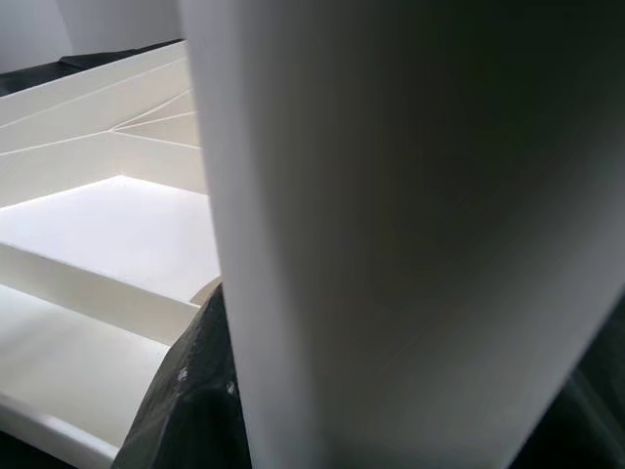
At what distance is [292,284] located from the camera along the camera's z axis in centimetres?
6.3

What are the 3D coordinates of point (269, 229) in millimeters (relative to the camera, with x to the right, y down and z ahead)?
(-7, 0, 63)

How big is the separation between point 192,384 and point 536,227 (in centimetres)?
5.7

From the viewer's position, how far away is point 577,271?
0.064 meters

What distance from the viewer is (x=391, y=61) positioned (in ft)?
0.161

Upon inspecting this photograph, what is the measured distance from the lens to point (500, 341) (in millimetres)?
64

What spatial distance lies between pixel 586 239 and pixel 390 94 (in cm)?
3.9

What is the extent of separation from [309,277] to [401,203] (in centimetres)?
1.9

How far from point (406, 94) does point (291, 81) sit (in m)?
0.016

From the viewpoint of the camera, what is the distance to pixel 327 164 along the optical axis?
5.6 cm

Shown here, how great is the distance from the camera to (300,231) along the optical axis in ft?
0.199

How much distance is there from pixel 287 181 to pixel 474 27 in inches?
1.22

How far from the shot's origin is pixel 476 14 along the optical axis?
4.4cm

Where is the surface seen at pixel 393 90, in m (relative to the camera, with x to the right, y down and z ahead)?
(0.010, -0.018, 0.050)

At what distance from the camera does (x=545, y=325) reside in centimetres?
6.5

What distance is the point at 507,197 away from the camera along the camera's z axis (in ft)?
0.178

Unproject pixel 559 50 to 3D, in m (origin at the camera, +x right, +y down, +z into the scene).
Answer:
(0.029, -0.021, 0.046)
